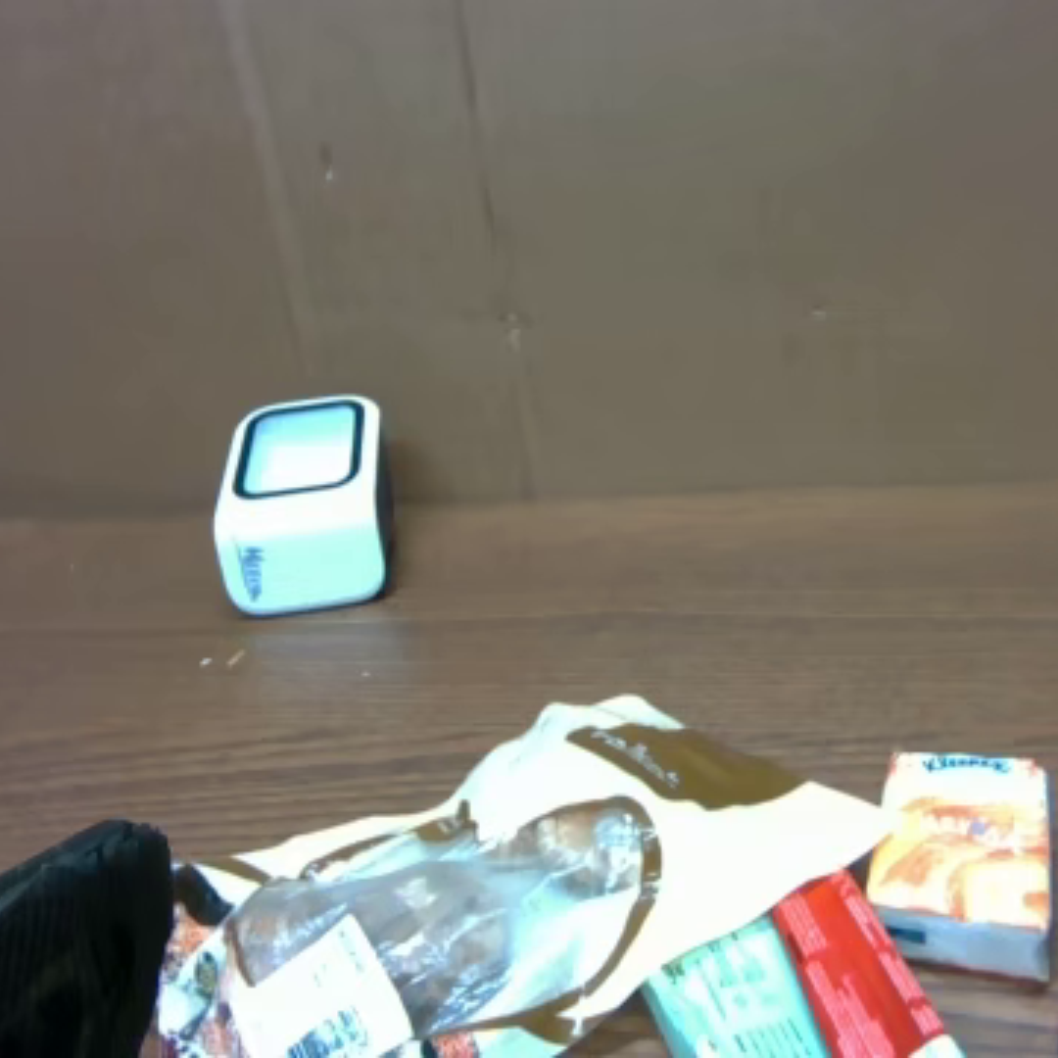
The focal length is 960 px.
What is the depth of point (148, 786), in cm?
41.1
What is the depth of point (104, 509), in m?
0.716
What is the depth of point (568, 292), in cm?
59.4
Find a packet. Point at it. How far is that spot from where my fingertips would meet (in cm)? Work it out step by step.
Where the fingertips would meet: pixel (627, 875), depth ≈ 9.5 cm
Packet: pixel (962, 862), depth ≈ 29.3 cm
Forward = object depth − fingertip depth = 29.3 − 9.5 = 19.8 cm
Right of the fingertips ≈ 10.3 cm
Down from the fingertips ≈ 6.9 cm
Total distance = √(forward² + right² + down²) = √(19.8² + 10.3² + 6.9²) = 23.4 cm
